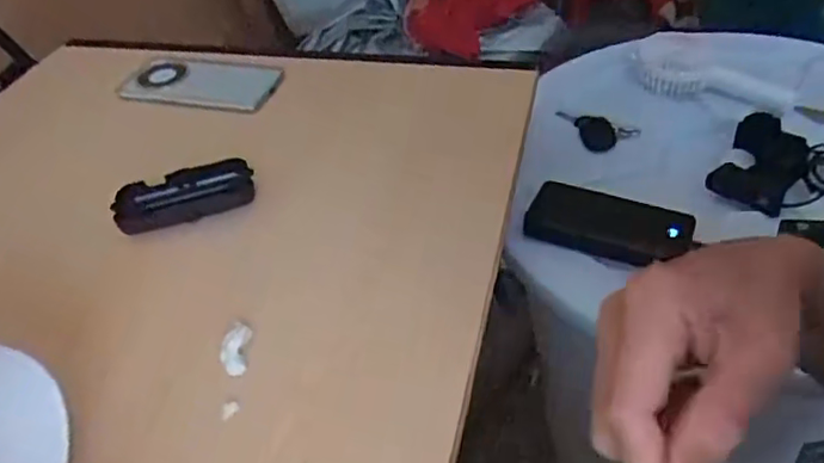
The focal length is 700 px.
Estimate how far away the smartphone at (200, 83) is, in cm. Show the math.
Edge pixels: (127, 77), (274, 92)
Physical size parallel to the image plane ≈ 16.0 cm
Apparent size = √((274 − 127)² + (92 − 77)²) = 148 px
Depth = focal length × physical size / apparent size = 700 × 16.0 / 148 = 75.7 cm
